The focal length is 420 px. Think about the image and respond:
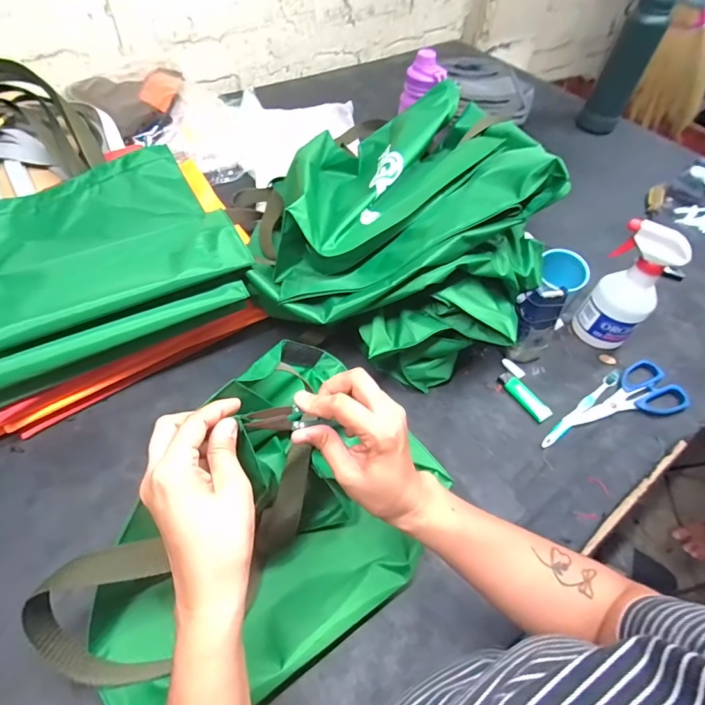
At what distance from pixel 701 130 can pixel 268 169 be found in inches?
60.22

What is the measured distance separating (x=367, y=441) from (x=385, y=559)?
0.191 m

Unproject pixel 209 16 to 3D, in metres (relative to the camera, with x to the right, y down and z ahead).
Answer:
(-0.332, -0.784, 0.955)

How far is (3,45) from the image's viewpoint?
79.8 cm

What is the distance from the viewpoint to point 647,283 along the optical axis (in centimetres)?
55.6

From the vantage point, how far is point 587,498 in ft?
1.648

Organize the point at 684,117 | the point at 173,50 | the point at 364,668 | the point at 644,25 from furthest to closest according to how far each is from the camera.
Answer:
the point at 684,117, the point at 173,50, the point at 644,25, the point at 364,668

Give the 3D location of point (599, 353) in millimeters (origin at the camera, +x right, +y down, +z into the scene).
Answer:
(378, 1, 634)

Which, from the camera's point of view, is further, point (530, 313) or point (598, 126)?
point (598, 126)

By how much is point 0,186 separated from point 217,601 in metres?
0.769

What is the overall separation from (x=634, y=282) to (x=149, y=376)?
675 millimetres

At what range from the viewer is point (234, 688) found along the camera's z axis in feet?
0.815

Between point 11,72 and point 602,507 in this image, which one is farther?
point 11,72

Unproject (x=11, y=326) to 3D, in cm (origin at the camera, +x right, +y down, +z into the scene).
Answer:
(-34.7, -2.7, 42.2)

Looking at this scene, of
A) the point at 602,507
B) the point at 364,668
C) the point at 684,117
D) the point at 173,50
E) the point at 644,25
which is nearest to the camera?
the point at 364,668

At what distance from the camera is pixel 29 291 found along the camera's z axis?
1.450 feet

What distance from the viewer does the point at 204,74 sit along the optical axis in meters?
1.022

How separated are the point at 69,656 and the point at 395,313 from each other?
450 mm

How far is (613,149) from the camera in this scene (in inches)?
39.62

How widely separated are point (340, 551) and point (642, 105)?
1939 mm

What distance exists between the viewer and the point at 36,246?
609 mm

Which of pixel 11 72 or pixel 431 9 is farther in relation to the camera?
pixel 431 9

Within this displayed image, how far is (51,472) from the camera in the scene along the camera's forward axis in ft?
1.567
